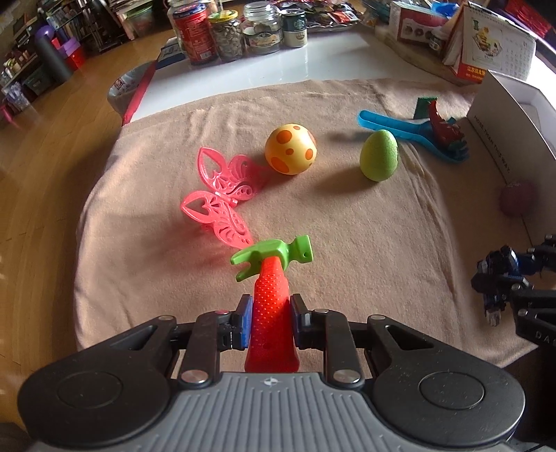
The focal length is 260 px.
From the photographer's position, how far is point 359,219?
0.959 feet

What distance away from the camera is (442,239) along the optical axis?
26.6cm

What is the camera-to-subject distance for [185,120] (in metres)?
0.40

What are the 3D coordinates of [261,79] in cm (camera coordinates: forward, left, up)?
(42.8, 2.0, 30.9)

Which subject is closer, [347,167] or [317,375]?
[317,375]

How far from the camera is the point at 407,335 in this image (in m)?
0.08

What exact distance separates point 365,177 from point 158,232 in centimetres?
28.0

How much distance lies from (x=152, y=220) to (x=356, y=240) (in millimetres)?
264

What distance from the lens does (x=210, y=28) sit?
39.9cm

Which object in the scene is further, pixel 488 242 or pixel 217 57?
pixel 217 57

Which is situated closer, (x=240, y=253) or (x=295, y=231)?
(x=240, y=253)

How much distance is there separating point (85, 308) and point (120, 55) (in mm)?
2087

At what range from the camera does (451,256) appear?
10.12 inches

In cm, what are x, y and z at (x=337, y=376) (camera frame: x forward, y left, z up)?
(6.0, -1.7, -3.6)

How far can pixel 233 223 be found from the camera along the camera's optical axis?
0.28 metres

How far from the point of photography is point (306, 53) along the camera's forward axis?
0.46 m

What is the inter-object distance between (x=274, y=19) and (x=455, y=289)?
597 millimetres
